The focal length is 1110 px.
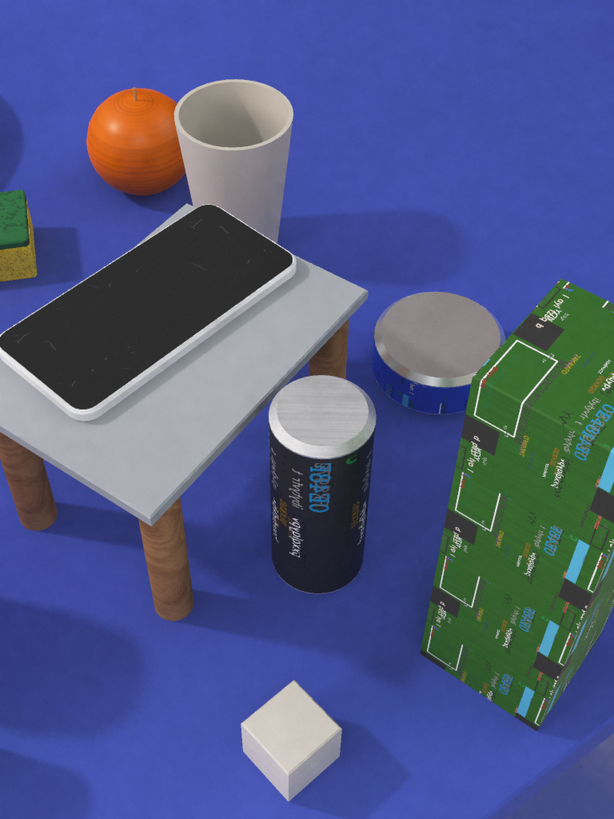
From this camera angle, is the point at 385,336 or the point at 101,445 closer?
the point at 101,445

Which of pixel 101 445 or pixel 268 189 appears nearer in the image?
pixel 101 445

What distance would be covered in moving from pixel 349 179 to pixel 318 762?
1.572ft

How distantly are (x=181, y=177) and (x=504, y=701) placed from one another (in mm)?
465

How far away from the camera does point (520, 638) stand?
0.532 metres

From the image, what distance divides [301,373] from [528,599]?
278 mm

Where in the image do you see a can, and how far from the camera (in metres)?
(432, 350), 0.706 metres

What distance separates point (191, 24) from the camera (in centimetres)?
101.1

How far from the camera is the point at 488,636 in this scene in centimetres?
54.9

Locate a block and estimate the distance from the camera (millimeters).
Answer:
(291, 740), 538 millimeters

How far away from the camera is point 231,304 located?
60.1 cm

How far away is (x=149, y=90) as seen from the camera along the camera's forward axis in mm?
824

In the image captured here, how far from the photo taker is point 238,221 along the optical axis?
64.4cm

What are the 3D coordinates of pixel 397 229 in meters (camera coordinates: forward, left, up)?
(0.833, -0.068, 0.135)

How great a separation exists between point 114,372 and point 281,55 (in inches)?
20.14

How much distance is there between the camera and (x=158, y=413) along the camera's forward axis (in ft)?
1.842

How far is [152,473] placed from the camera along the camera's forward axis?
0.537 metres

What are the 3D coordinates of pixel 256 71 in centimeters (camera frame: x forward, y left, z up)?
(96.4, 4.4, 29.3)

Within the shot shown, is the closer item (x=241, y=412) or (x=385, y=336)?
(x=241, y=412)
